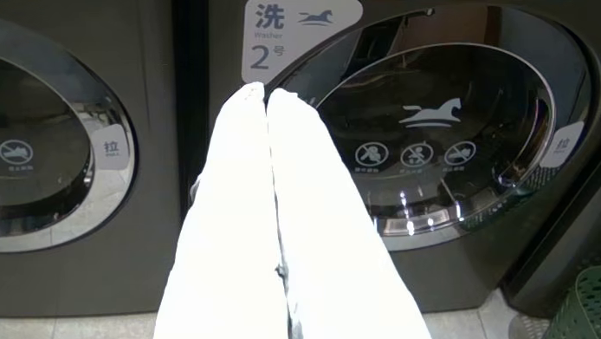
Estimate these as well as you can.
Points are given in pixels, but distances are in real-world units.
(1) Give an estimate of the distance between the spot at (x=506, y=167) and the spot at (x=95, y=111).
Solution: 70.4 centimetres
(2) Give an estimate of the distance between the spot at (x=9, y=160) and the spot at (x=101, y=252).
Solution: 29.4 centimetres
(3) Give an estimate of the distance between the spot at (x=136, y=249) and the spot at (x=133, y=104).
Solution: 39.3 centimetres
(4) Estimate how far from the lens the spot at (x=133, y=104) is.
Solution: 83.9 centimetres
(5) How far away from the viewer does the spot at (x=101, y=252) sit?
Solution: 110.7 centimetres
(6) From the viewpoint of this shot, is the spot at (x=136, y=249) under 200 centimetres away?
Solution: yes
